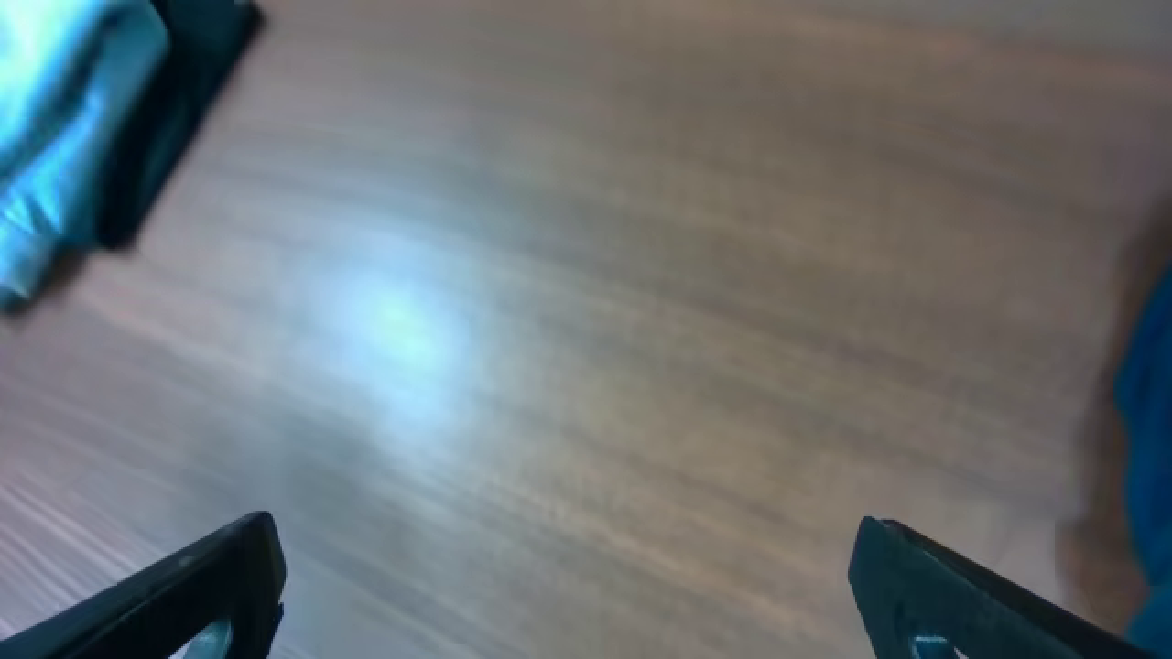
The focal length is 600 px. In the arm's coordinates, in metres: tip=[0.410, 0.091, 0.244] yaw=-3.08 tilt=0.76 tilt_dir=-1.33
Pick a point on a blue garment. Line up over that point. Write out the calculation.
Blue garment: at (1145, 372)
Spot straight below the gripper: (658, 530)
Gap right in the image ~ 0.244 m
Gap up in the image ~ 0.076 m
Image right, in the arm's axes = (cos(yaw), sin(yaw)) = (cos(-3.08), sin(-3.08)) = (-0.998, -0.062)
Image up, in the arm's axes = (-sin(yaw), cos(yaw)) = (0.062, -0.998)
Move = gap right * image right + gap up * image up = 0.244 * (-0.998, -0.062) + 0.076 * (0.062, -0.998) = (-0.239, -0.091) m
New position = tip + move = (0.410, 0.091) + (-0.239, -0.091) = (0.171, 0.000) m
Length of the move = sqrt((-0.239)**2 + (-0.091)**2) = 0.256 m
Lined up already (within 0.02 m)? 0.256 >= 0.02, so no
